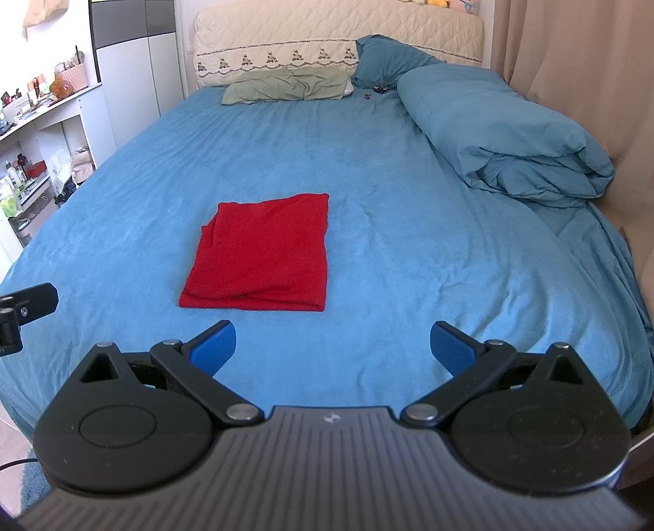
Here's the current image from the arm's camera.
What's the range from the camera to the spot at (266,65)? Give it in centimeters. 149.0 cm
Work out which of the spot at (387,328) and the spot at (550,234) is closer to the camera. the spot at (387,328)
What is the Euclidean distance between the spot at (550,234) and the spot at (266,65)? Give it in centimeters. 167.2 cm
